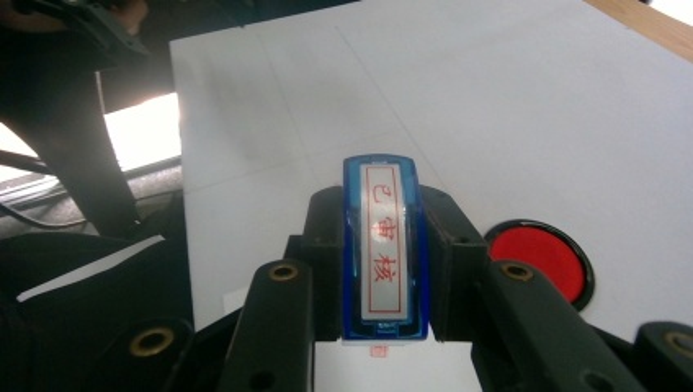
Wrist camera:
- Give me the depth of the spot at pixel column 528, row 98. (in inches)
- About 13.2 in from the camera.
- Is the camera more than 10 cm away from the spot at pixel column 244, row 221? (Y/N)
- Y
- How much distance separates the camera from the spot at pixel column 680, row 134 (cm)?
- Somewhere near 29.8 cm.
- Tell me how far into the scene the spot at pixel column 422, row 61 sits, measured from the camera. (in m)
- 0.381 m, roughly.
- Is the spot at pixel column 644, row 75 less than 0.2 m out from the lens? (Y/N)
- N
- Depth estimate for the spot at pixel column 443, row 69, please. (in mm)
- About 370 mm from the camera.
